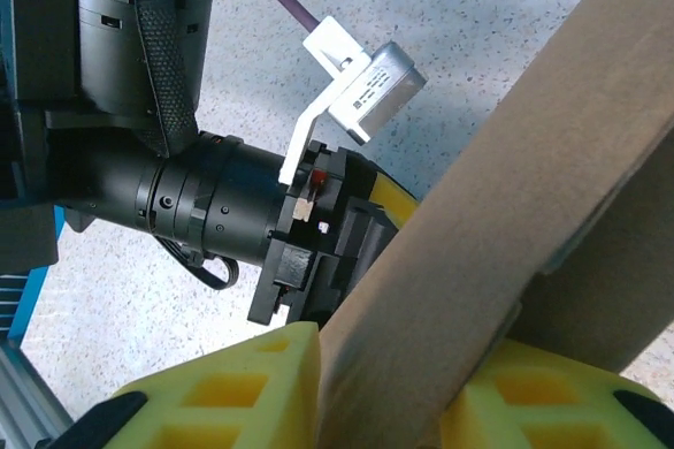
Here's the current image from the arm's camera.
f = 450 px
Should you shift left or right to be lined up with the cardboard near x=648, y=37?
Right

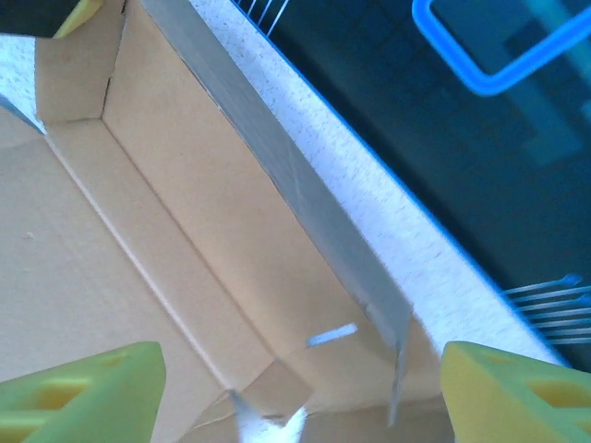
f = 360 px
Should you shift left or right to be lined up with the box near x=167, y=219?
Left

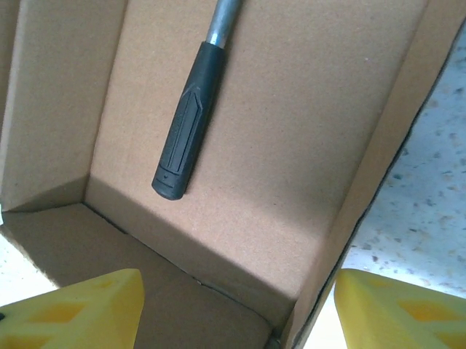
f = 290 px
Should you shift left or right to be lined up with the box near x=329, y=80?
Right

